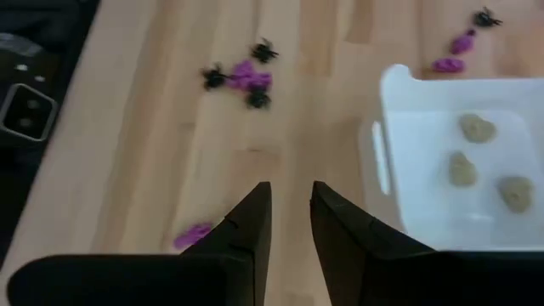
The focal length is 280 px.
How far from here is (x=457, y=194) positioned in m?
0.260

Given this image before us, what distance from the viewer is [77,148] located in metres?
0.269

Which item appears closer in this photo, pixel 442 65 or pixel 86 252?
pixel 86 252

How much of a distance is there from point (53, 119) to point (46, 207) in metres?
0.085

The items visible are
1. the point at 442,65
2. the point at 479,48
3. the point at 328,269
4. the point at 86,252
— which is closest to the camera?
the point at 328,269

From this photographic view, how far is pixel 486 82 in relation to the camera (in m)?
0.237

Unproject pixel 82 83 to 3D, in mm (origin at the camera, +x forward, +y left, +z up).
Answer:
(288, 198, 71)

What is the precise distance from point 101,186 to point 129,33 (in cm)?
17.2

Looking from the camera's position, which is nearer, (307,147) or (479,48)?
(307,147)

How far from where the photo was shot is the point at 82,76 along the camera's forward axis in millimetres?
290

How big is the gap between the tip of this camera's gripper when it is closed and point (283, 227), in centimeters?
15.3

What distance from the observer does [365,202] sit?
0.852 ft

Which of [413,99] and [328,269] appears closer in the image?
[328,269]

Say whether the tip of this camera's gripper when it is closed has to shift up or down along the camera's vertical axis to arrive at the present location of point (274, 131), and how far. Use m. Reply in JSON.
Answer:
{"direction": "up", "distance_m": 0.038}

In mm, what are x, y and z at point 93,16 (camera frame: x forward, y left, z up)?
(311, 200, 152)

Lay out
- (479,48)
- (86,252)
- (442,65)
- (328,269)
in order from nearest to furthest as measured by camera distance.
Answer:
(328,269) < (86,252) < (442,65) < (479,48)

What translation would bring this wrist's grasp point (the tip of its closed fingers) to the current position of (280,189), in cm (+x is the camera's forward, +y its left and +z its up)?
(15.3, 0.1, -1.8)

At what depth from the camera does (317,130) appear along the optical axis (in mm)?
280

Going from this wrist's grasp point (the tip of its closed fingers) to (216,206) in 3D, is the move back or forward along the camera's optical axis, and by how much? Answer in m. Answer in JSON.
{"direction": "forward", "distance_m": 0.148}

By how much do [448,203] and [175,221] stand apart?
0.254 meters

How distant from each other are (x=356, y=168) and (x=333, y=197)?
189 mm

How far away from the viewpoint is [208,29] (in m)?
0.311

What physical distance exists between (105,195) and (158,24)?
195 millimetres

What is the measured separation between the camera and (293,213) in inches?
10.10

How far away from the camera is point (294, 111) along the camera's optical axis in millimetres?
285

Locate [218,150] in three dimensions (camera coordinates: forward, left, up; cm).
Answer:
(27.2, 5.0, 0.0)

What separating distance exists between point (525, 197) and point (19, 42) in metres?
0.526
